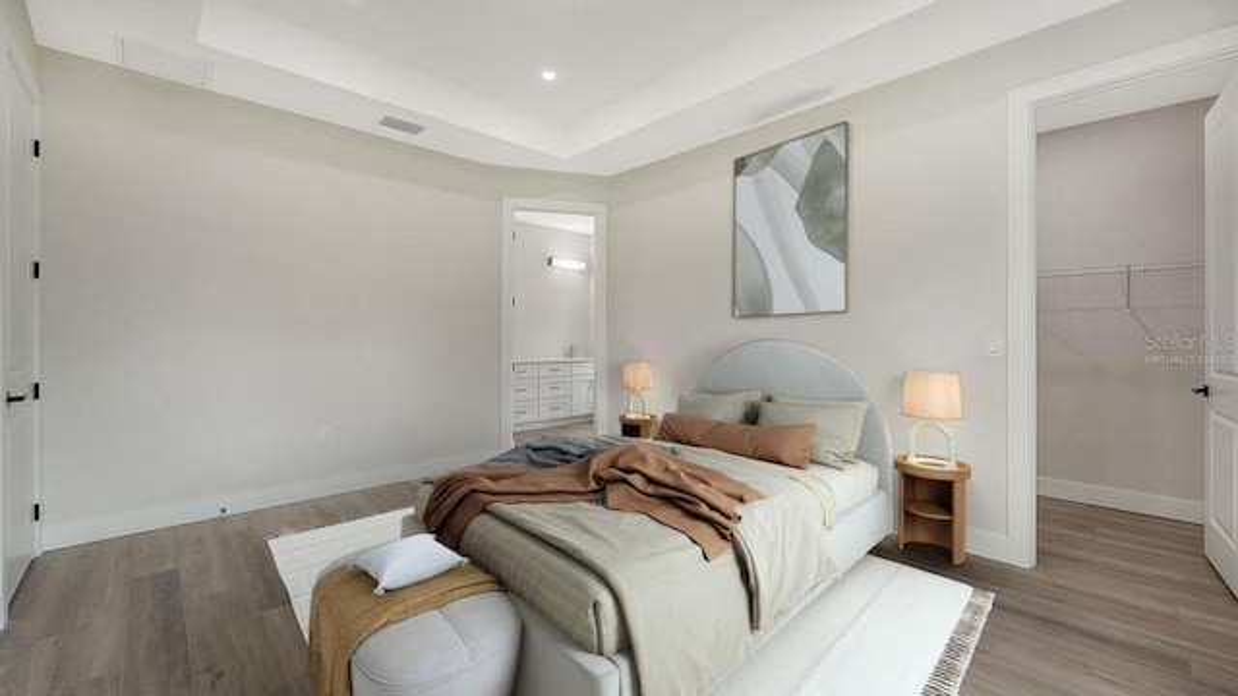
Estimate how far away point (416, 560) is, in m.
1.567
